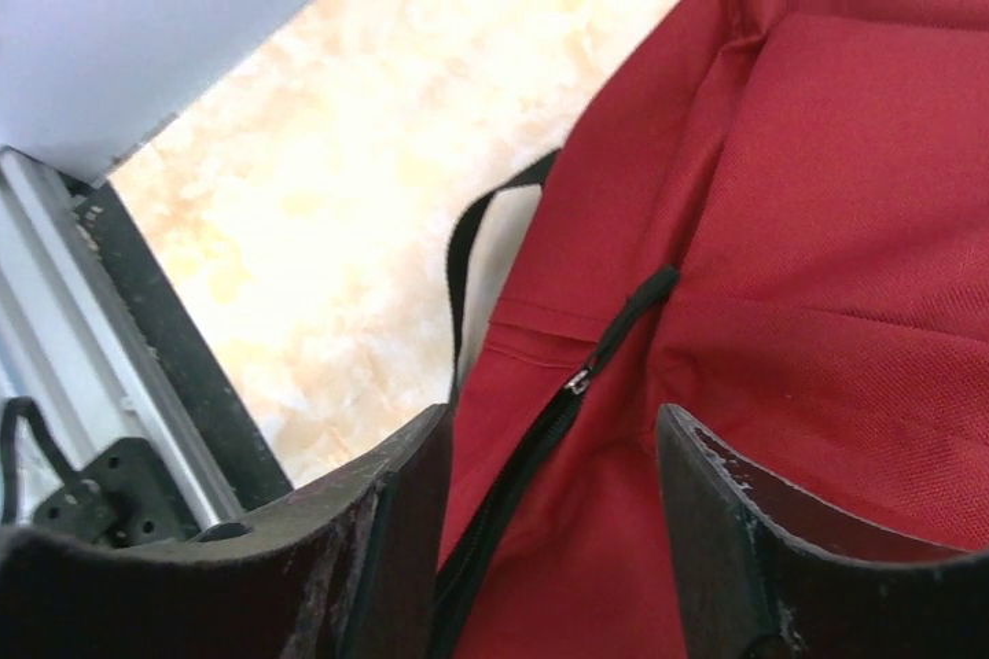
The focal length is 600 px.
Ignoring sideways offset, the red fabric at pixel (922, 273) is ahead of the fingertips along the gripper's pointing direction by 0.034 m.
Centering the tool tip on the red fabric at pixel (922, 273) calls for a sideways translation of 0.099 m to the right.
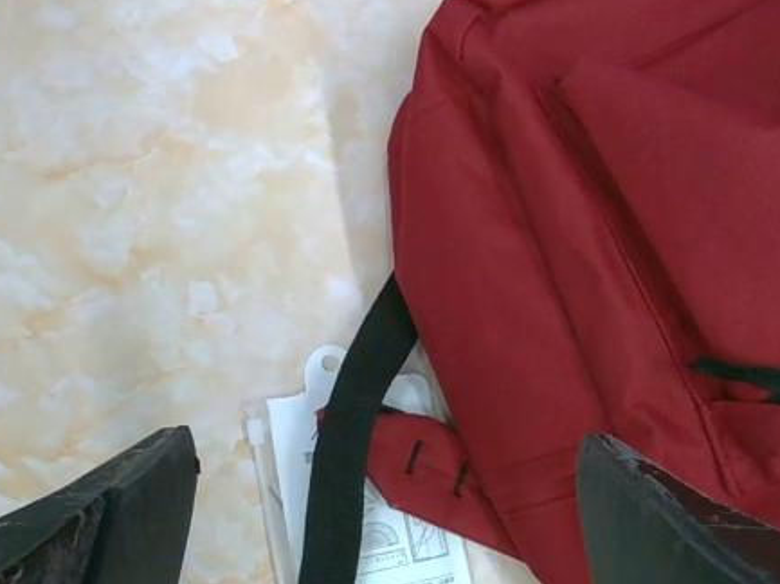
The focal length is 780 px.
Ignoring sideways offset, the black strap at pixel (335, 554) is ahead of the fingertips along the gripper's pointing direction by 0.061 m.
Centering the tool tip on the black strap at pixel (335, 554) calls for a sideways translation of 0.018 m to the left.
